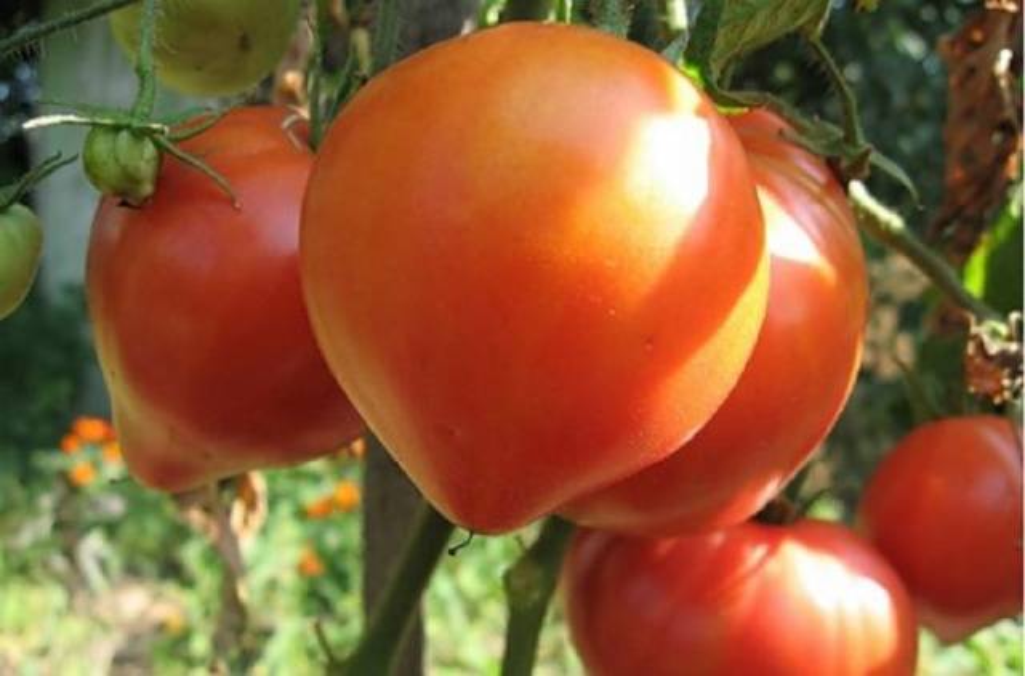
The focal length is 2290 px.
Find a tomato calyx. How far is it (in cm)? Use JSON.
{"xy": [135, 148], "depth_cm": 48.9}
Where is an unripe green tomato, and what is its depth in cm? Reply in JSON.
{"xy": [120, 164], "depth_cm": 49.2}
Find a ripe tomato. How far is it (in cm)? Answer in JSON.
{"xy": [532, 263], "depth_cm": 42.4}
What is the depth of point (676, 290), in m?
0.44
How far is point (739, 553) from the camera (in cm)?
64.0
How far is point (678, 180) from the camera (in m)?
0.43
